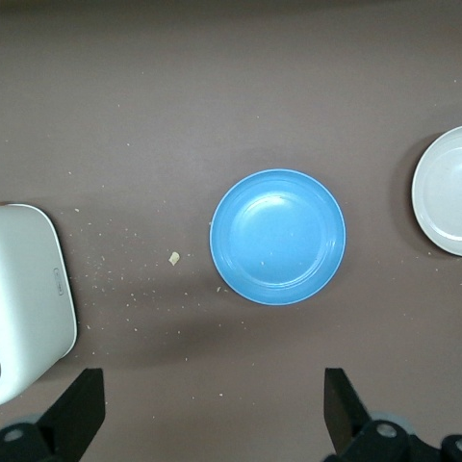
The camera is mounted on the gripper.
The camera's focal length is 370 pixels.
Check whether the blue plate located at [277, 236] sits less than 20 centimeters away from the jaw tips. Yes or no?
no

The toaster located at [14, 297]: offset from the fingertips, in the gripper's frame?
23.4 centimeters left, 2.7 centimeters down, 23.7 centimeters forward

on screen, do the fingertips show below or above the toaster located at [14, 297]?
below

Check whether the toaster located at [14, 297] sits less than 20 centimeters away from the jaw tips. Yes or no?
no

